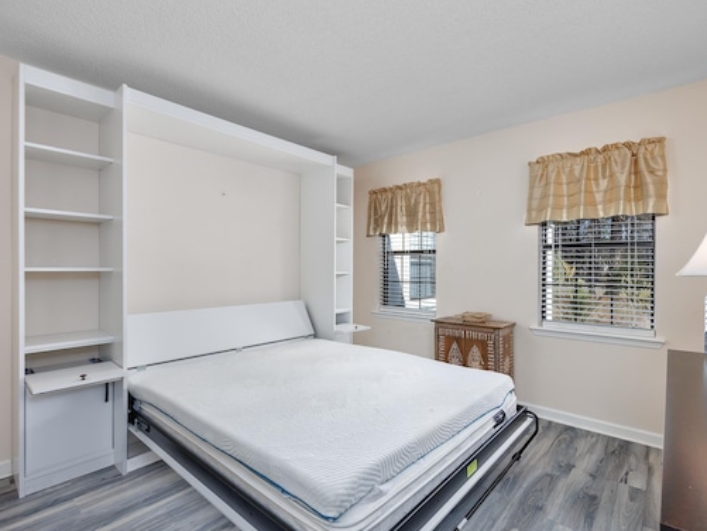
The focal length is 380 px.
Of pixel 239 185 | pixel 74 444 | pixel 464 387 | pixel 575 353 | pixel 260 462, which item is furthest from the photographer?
pixel 239 185

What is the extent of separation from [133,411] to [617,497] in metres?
2.89

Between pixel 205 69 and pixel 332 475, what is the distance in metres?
2.52

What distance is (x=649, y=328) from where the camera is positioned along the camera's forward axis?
2.62 meters

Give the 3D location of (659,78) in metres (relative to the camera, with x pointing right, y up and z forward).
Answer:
(2.05, 1.25, 2.39)

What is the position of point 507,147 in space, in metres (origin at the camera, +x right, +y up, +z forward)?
(1.41, 1.07, 3.38)

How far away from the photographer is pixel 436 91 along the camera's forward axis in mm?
2749

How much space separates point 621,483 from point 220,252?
3463 mm

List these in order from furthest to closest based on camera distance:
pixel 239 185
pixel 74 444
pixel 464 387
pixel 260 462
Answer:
pixel 239 185 → pixel 74 444 → pixel 464 387 → pixel 260 462

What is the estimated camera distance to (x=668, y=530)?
65 cm

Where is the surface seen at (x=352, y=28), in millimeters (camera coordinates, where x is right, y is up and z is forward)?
(2, 1272, 2097)

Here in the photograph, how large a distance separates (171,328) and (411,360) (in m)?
1.86

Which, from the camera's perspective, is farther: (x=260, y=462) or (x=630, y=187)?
(x=630, y=187)

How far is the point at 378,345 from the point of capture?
4.47 meters

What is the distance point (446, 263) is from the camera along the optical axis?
3.84 m

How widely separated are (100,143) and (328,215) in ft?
6.05

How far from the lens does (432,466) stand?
5.06ft

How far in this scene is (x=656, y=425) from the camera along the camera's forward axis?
8.33 ft

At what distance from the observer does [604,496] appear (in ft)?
6.58

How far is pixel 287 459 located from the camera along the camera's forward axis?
1430 millimetres

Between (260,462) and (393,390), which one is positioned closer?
(260,462)

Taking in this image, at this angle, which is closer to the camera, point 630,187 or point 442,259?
point 630,187

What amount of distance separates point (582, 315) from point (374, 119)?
7.84ft
